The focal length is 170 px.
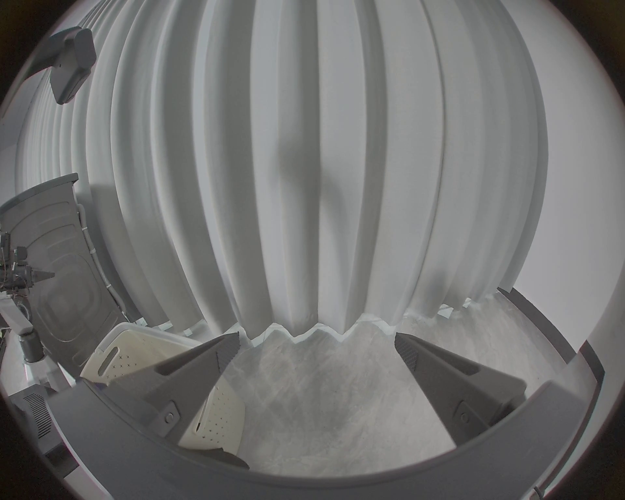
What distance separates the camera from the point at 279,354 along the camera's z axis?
64.2 cm

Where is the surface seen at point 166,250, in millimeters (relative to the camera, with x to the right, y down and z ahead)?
(-599, 0, 561)

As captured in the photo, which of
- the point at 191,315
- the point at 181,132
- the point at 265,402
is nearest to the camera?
the point at 181,132

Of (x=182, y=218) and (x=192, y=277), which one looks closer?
(x=182, y=218)

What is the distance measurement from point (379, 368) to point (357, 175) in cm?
69.4

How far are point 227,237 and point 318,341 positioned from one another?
0.569 meters

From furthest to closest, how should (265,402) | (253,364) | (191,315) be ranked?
(191,315), (253,364), (265,402)

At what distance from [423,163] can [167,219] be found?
823 millimetres

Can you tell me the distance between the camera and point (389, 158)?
485mm

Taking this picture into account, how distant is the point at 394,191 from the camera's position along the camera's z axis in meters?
0.518

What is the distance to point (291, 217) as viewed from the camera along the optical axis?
0.481 m

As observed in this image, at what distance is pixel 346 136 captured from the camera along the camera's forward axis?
0.402 meters

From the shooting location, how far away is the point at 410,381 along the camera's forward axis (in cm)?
48.5

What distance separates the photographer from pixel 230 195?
44.7cm

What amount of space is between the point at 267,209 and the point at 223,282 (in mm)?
375

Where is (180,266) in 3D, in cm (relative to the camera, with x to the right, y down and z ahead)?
(-57.0, 7.1, 61.1)

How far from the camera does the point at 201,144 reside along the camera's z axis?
36.9 centimetres

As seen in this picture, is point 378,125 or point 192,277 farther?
point 192,277

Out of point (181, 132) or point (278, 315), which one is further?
point (278, 315)

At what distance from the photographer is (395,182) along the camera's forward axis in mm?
504

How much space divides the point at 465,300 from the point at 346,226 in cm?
81.7

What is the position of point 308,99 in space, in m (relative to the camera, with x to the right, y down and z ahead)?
(-0.012, -0.416, 0.371)

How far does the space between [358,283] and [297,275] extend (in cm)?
23.2
